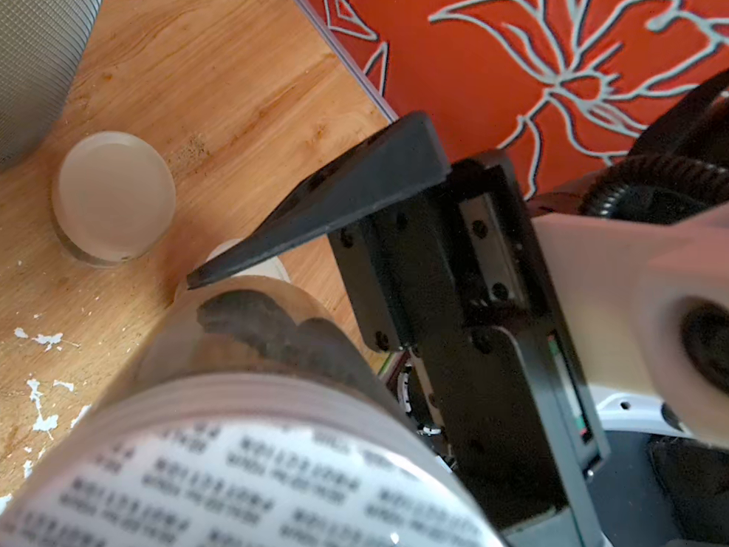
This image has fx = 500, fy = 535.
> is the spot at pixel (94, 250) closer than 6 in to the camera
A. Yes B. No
B.
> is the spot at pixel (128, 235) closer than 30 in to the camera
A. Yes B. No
A.
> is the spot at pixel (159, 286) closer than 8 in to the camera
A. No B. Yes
A.
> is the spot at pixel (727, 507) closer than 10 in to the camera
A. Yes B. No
B.
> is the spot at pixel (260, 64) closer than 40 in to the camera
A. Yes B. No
A.
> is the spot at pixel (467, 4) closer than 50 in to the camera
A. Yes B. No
A.
